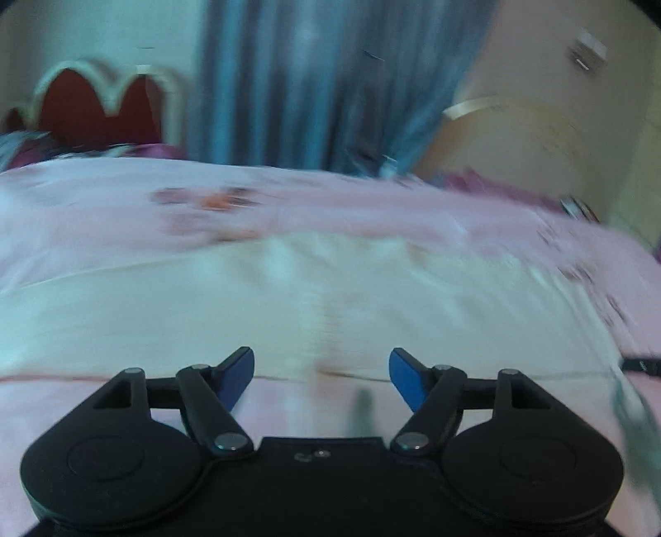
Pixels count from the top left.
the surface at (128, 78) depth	106.3 centimetres
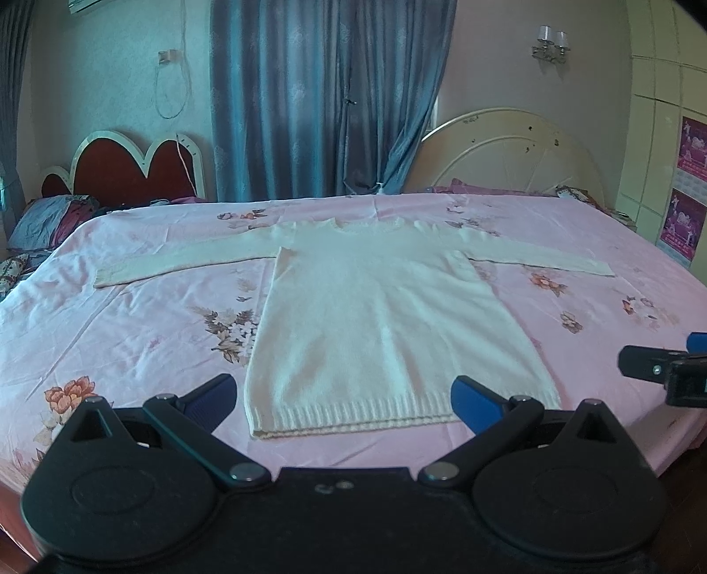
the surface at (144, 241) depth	66.4 centimetres
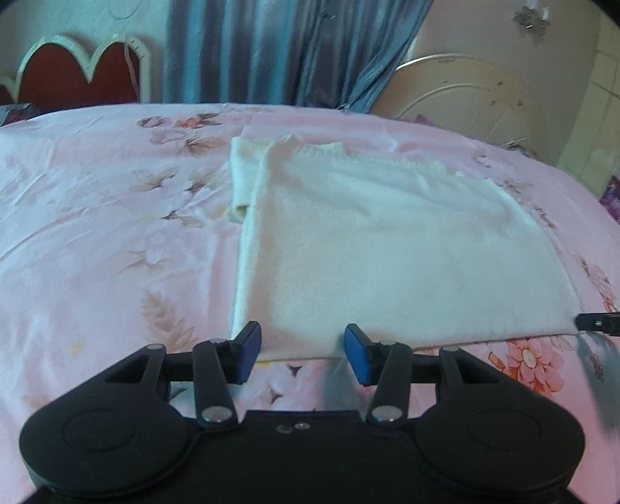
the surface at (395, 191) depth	31.2 centimetres
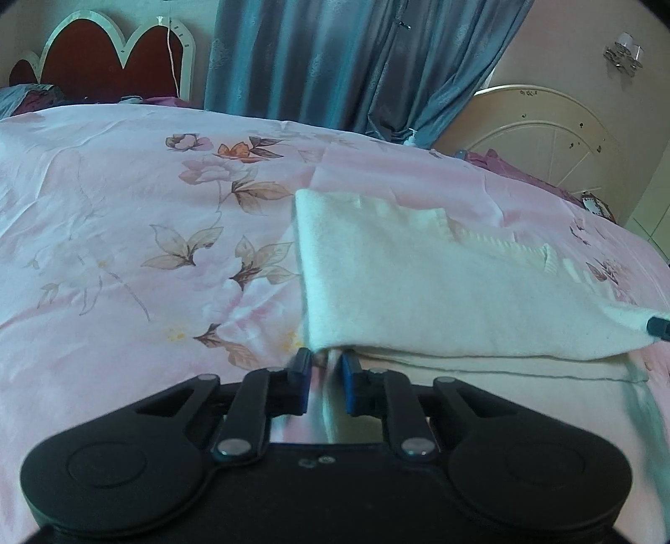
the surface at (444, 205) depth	31.6 centimetres
